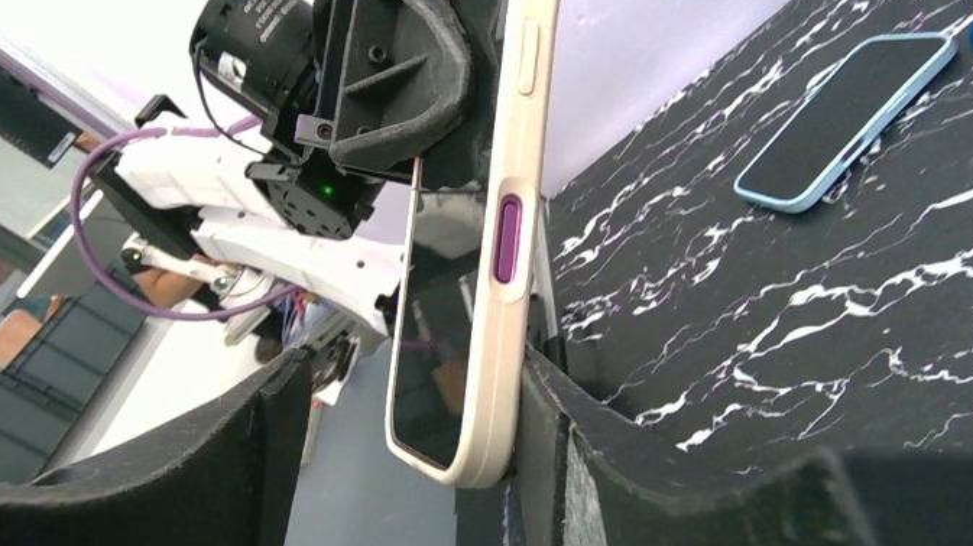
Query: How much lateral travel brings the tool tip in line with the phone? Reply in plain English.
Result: For the phone: 0.6 cm right.
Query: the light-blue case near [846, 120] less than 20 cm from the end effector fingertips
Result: no
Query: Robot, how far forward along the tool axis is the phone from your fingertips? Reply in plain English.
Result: 0.9 cm forward.
